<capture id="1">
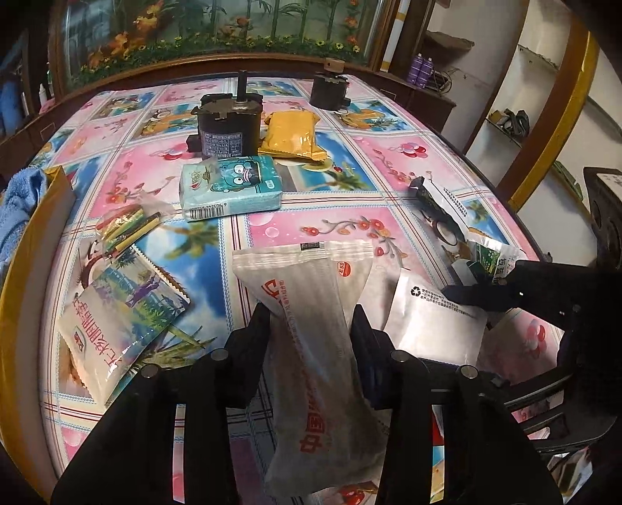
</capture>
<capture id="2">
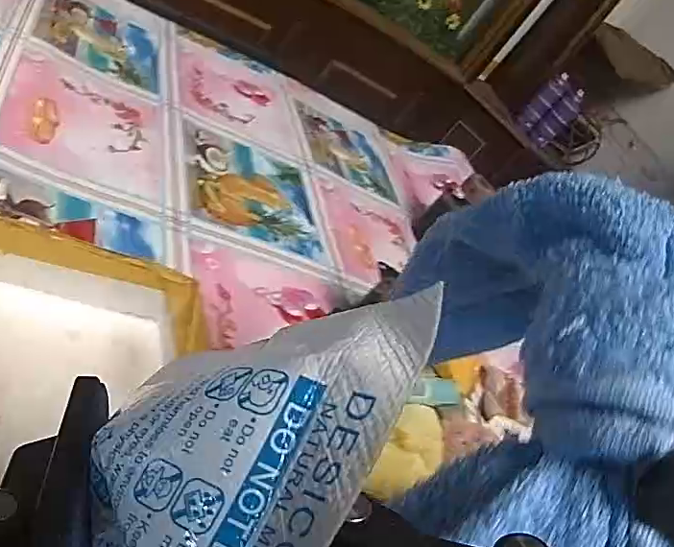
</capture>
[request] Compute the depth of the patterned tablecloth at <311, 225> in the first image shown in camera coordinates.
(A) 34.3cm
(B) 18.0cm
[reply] B
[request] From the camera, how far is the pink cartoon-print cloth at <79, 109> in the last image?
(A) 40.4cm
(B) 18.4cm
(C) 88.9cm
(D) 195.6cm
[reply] A
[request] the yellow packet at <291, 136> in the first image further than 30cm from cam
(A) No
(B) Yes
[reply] A
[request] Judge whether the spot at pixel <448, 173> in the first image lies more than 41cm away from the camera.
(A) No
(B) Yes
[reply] A
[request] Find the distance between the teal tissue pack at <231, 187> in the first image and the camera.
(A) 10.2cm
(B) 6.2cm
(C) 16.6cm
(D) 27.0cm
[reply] C
